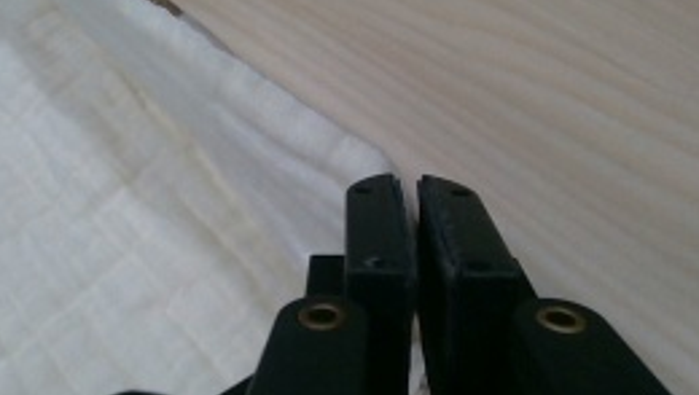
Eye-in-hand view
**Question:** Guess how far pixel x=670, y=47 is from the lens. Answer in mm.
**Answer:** 194 mm

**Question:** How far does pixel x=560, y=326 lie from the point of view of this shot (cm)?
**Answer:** 6.8 cm

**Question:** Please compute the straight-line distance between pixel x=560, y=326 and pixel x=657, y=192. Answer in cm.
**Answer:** 12.1 cm

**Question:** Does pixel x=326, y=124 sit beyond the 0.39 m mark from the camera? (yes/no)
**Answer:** No

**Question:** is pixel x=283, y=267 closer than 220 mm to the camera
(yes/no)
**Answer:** Yes

